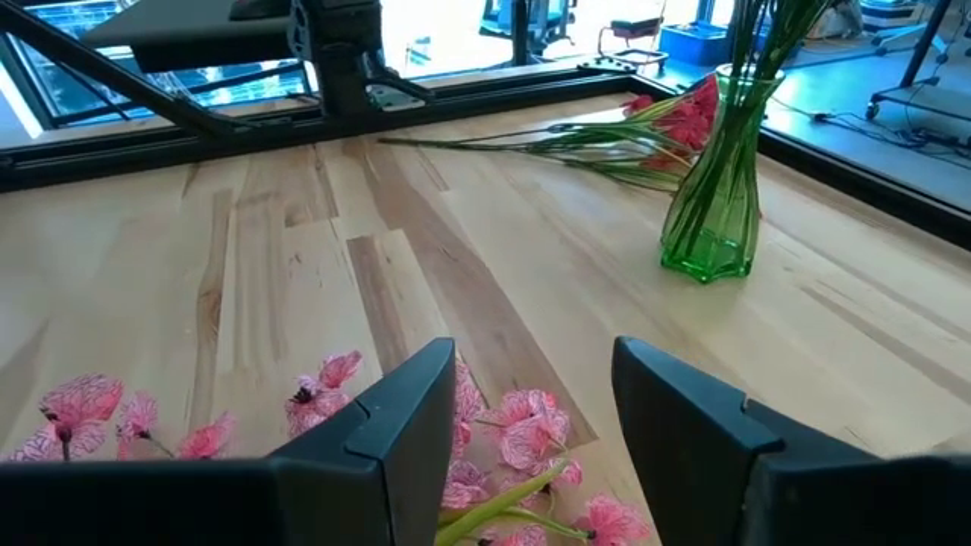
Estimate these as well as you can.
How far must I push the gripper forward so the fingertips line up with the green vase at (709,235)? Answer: 20.7 cm
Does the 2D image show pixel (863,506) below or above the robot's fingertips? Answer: Below
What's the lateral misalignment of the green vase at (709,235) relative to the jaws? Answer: Right by 12.5 cm
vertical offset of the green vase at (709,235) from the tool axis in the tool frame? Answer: Down by 3.1 cm
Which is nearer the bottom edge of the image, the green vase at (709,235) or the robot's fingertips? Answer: The robot's fingertips
